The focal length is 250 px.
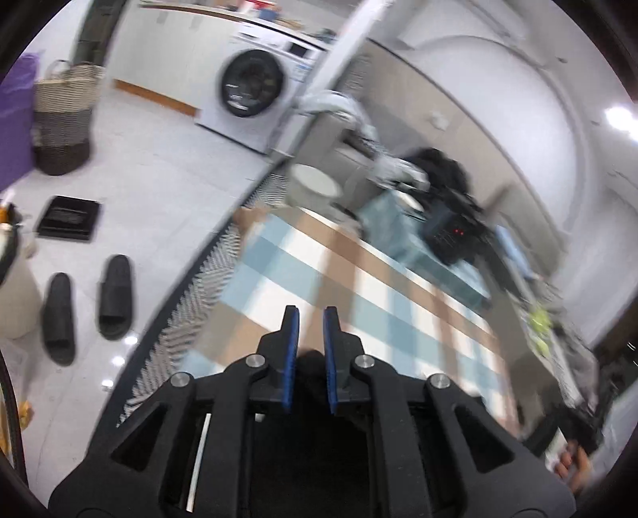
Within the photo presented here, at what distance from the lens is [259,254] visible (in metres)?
0.37

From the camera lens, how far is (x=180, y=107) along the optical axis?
1806 millimetres

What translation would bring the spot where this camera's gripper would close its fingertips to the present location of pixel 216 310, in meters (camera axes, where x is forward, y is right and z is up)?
(0.141, -0.113, -0.035)

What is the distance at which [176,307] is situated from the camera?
734 millimetres

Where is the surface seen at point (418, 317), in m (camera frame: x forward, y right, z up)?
(0.470, 0.223, -0.138)

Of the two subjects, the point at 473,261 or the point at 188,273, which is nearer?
the point at 188,273

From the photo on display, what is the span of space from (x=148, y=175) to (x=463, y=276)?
175.3 cm

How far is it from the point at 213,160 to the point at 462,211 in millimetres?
1513

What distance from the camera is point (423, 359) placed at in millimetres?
388

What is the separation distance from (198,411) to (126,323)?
0.78 metres

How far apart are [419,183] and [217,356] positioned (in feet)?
5.20

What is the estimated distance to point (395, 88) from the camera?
6.368 ft

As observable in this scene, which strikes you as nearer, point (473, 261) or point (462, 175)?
point (473, 261)

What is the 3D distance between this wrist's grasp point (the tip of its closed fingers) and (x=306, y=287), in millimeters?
244

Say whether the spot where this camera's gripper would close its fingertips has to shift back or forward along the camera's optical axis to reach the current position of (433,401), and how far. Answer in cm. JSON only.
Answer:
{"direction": "back", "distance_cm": 7.6}

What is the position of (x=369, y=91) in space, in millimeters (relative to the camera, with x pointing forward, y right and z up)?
(1950, 546, 1526)

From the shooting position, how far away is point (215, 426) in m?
0.05

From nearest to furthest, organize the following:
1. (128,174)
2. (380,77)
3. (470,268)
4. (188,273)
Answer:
(188,273)
(128,174)
(470,268)
(380,77)

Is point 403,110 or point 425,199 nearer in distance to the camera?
point 425,199

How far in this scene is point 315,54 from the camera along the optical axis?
1425mm

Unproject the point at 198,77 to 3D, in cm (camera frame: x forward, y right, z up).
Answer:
(162.9, -101.3, 154.9)

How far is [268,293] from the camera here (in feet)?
1.08

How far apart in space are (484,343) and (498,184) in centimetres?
279.0

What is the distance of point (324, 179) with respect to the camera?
145.0 centimetres

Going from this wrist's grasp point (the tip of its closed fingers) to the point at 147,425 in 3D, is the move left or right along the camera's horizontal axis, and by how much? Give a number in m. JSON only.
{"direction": "left", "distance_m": 0.046}

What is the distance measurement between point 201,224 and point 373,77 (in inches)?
79.29

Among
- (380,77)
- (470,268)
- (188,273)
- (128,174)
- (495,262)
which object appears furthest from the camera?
(495,262)
